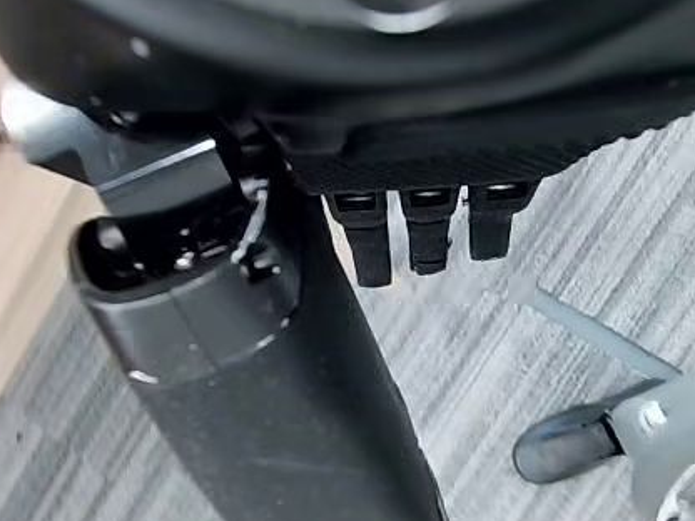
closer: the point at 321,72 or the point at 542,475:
The point at 321,72.
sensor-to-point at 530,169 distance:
73 millimetres.
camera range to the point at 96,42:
50 millimetres.
